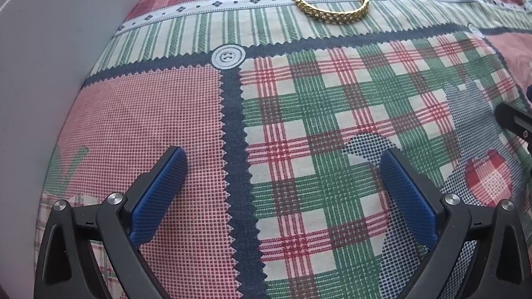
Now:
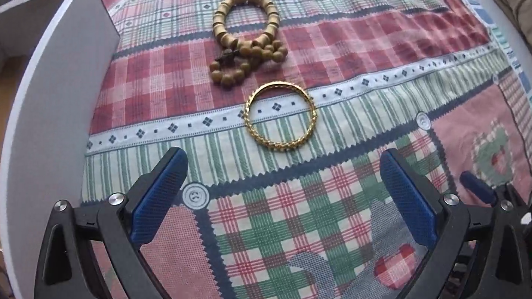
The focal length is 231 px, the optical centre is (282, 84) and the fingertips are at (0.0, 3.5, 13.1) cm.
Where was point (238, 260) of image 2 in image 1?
[268, 137]
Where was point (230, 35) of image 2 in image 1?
out of view
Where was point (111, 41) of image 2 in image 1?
out of view
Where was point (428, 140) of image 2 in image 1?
[486, 44]
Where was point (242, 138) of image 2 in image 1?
[291, 12]
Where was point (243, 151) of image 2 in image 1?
[291, 20]
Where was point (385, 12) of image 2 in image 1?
out of view
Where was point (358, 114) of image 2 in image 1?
[410, 9]
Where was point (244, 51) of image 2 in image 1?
out of view
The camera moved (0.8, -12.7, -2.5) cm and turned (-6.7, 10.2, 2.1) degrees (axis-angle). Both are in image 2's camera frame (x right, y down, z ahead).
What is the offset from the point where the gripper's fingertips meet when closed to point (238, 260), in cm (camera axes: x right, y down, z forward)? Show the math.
Same point in image 1: (268, 137)
Lens distortion: too large to triangulate
Depth by eye ≈ 14.2 cm
Right of the camera ≈ -3.5 cm
Down from the camera ≈ 14.1 cm
From the fingertips = (right, down, depth) − fingertips = (-3.5, 14.1, 14.2) − (0.0, 3.5, 13.1) = (-3.5, 10.6, 1.1) cm
Would closing now pinch that exact spot? no
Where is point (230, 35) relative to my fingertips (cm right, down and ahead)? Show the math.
Same point in image 1: out of view, so can't triangulate
Depth by eye ≈ 23.9 cm
Right of the camera ≈ -5.5 cm
Down from the camera ≈ -5.2 cm
From the fingertips = (right, down, depth) − fingertips = (-5.5, -5.2, 23.9) − (0.0, 3.5, 13.1) = (-5.5, -8.7, 10.8) cm
Would closing now pinch that exact spot? no
